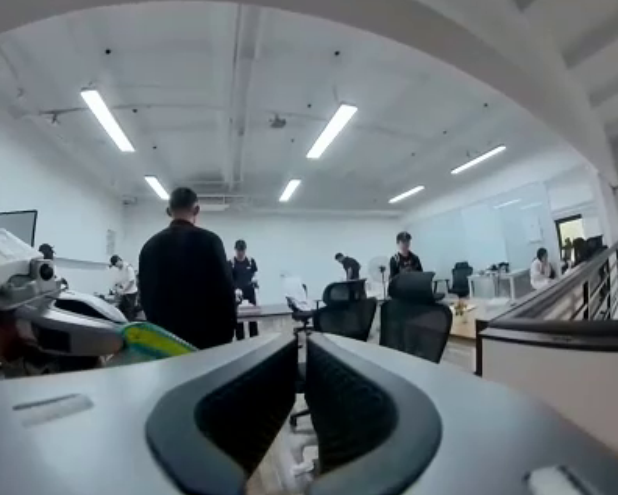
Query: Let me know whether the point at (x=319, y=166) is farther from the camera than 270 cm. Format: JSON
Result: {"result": true}
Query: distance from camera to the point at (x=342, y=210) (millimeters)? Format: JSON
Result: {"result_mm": 6058}
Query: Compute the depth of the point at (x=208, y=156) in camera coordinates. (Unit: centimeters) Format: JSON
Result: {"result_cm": 420.1}
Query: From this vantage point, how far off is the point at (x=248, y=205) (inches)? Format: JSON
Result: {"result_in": 217.7}
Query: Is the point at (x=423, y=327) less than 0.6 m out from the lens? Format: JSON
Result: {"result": false}
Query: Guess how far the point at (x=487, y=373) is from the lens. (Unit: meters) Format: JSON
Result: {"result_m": 0.572}
